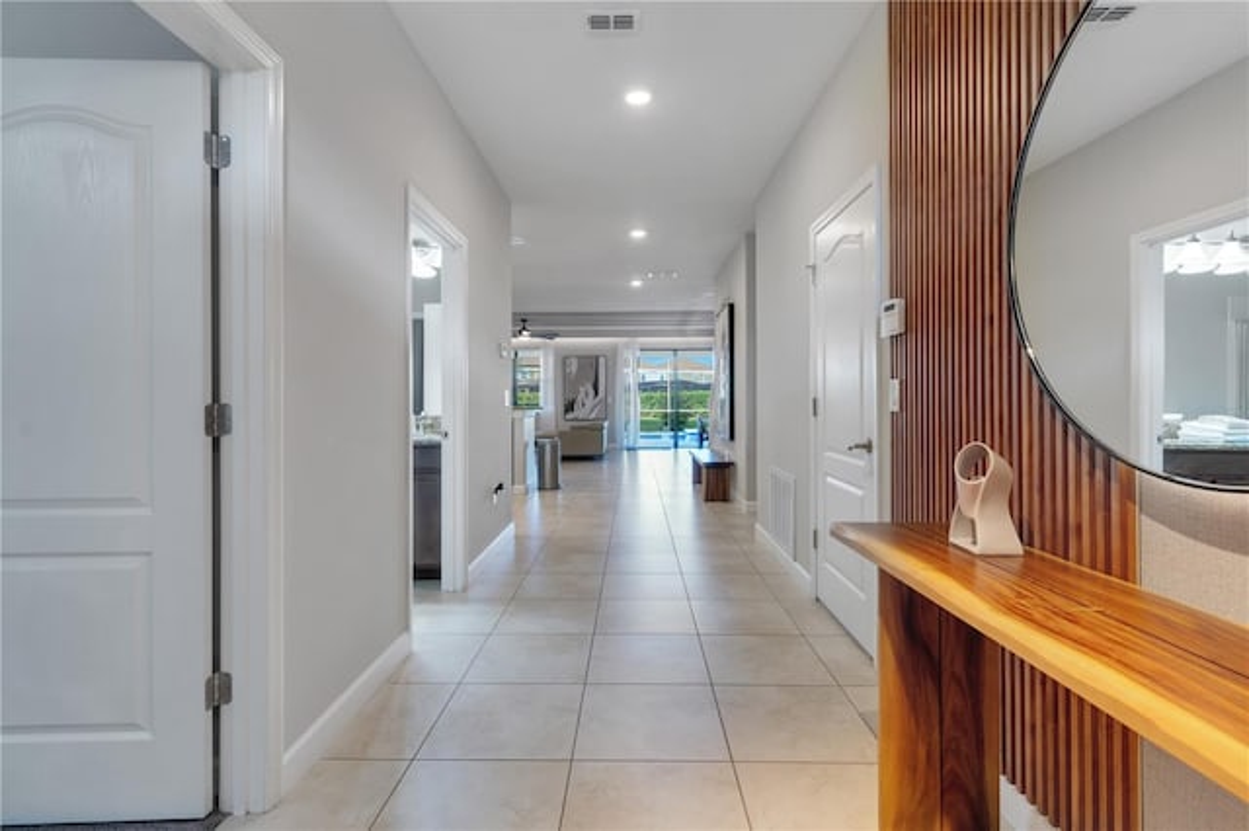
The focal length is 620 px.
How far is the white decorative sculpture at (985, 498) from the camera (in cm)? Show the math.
Opposite edges: (985, 443), (985, 555)
True span ≈ 26.9 cm
Span in pixels = 555 − 443 = 112 px
Distance from the camera = focal length × true span ÷ span in pixels = 620 × 26.9 ÷ 112 = 148.9 cm
